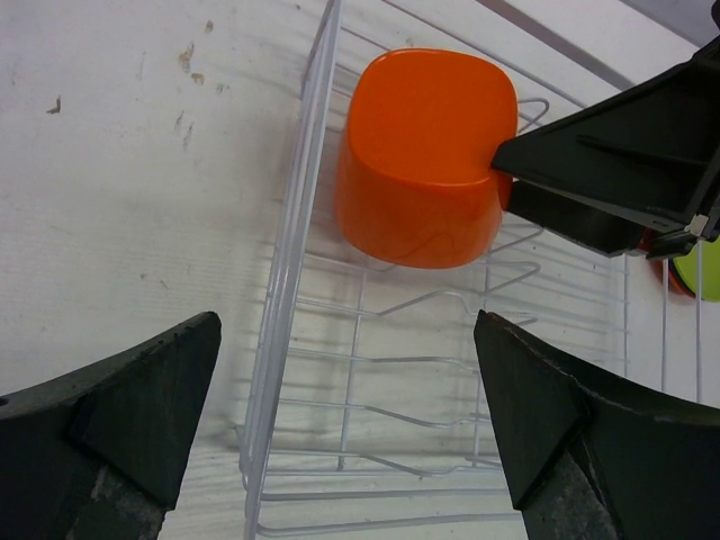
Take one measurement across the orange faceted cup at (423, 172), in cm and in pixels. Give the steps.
Actual span ≈ 11.2 cm
Endpoints: (407, 265), (446, 51)
Span in pixels = sqrt((446 - 407)^2 + (265 - 51)^2) = 218 px
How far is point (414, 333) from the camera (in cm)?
33.3
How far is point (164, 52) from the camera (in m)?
0.270
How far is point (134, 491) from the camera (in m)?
0.101
